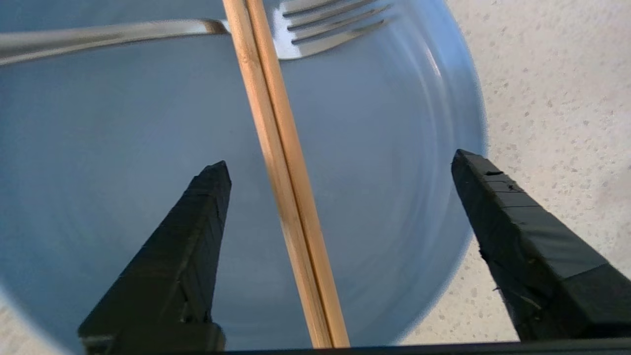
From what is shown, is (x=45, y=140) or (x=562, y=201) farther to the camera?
(x=562, y=201)

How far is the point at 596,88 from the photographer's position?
0.226 m

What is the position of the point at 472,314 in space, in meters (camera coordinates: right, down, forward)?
(0.098, 0.082, 0.197)

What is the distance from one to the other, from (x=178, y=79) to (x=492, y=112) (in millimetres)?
183

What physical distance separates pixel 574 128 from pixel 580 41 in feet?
0.203

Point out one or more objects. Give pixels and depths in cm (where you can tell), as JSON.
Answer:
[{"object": "plate", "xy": [123, 124], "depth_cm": 13.7}, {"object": "chopsticks", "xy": [284, 178]}]

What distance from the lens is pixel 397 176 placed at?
170 millimetres

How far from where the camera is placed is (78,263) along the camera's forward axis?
130 mm

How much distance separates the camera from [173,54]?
14.1 centimetres

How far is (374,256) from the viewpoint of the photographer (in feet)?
0.552

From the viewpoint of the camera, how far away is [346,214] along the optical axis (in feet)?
0.541

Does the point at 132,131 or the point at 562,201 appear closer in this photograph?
the point at 132,131

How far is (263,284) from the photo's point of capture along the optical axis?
0.499 ft

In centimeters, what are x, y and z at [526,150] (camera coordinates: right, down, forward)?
(14.0, -2.2, 20.8)

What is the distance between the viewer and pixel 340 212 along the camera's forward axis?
0.164 m

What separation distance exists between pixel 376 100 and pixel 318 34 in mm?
44

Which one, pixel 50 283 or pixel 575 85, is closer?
pixel 50 283

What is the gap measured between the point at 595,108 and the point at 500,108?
3.43 inches
